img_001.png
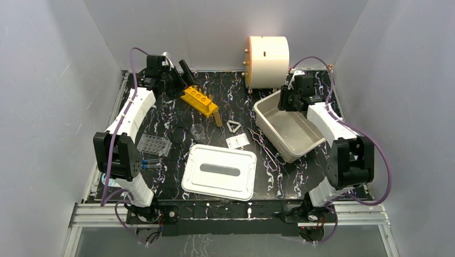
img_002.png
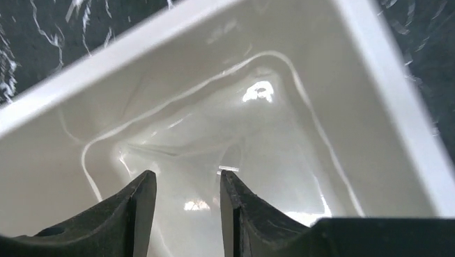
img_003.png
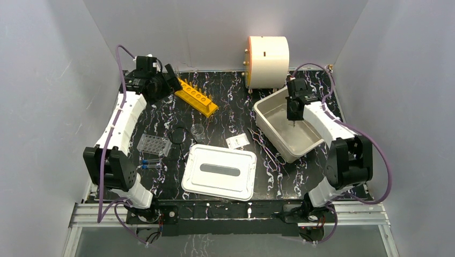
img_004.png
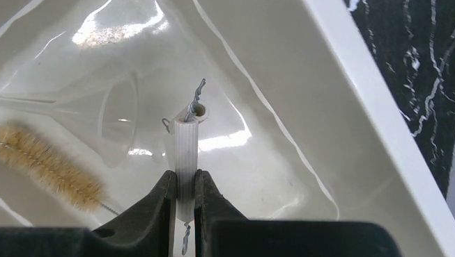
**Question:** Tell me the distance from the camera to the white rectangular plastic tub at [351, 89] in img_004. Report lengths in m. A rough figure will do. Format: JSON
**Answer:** {"estimate_m": 0.11}

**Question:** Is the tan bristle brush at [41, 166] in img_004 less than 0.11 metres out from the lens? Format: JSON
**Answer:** {"estimate": false}

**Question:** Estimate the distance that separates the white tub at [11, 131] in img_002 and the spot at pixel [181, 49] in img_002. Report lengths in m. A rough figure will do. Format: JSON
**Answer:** {"estimate_m": 0.09}

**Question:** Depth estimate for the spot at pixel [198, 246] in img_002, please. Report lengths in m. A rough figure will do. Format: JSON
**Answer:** {"estimate_m": 0.27}

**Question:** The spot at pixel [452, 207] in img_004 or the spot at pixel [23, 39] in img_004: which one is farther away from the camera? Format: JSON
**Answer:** {"estimate": "spot at pixel [452, 207] in img_004"}

